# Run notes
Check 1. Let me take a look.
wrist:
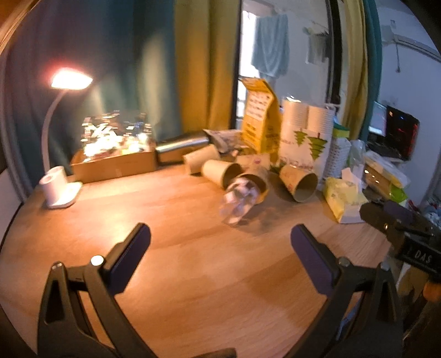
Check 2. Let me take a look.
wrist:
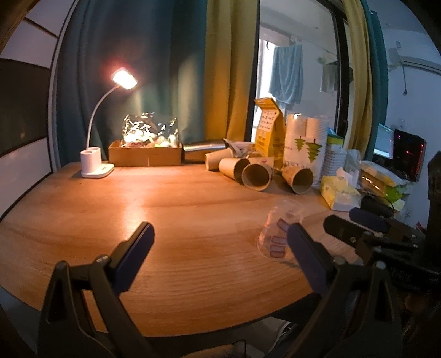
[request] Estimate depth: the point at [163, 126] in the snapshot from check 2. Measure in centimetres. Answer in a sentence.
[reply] The point at [163, 126] in the snapshot from check 2 appears at a camera distance of 59.5 cm.
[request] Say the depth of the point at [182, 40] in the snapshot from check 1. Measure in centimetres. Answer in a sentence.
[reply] Looking through the camera, the point at [182, 40] in the snapshot from check 1 is about 32.7 cm away.
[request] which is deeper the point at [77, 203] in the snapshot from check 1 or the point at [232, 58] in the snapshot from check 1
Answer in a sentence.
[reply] Of the pair the point at [77, 203] in the snapshot from check 1 and the point at [232, 58] in the snapshot from check 1, the one farther out is the point at [232, 58] in the snapshot from check 1.
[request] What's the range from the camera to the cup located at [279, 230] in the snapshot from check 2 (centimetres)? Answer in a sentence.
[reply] The cup located at [279, 230] in the snapshot from check 2 has a depth from the camera of 20.5 cm.
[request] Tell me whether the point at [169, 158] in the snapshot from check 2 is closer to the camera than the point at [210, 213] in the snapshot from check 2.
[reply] nope
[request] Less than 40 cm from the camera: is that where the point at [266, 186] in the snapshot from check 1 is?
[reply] yep
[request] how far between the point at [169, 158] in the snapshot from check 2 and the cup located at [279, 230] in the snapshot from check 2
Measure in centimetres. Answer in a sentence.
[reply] Taking depth into account, the point at [169, 158] in the snapshot from check 2 and the cup located at [279, 230] in the snapshot from check 2 are 44.5 cm apart.
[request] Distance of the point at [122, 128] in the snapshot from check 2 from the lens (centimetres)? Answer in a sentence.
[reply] The distance between the lens and the point at [122, 128] in the snapshot from check 2 is 50.0 cm.
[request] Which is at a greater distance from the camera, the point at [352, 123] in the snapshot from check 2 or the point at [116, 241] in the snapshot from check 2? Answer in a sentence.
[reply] Of the point at [352, 123] in the snapshot from check 2 and the point at [116, 241] in the snapshot from check 2, the camera is farther from the point at [352, 123] in the snapshot from check 2.
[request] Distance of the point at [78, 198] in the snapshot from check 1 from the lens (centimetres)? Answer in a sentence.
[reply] The camera's distance to the point at [78, 198] in the snapshot from check 1 comes out to 31.9 cm.
